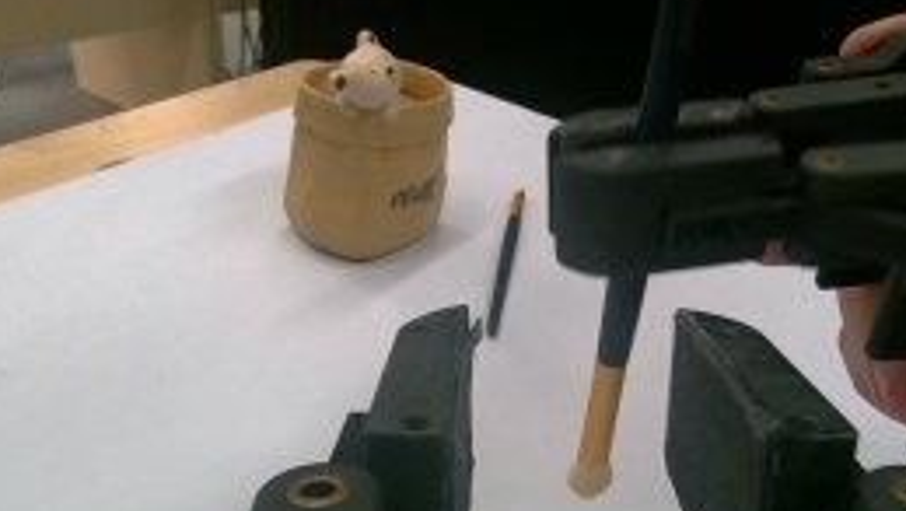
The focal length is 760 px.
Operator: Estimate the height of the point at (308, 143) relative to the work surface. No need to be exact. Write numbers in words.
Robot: Fifty-three millimetres.
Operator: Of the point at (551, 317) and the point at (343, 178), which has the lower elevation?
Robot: The point at (551, 317).
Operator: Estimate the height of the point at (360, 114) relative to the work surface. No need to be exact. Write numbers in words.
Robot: Seventy-four millimetres.
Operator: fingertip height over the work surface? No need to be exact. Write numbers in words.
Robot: One hundred thirty-three millimetres.
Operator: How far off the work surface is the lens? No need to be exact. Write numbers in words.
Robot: Two hundred seven millimetres.
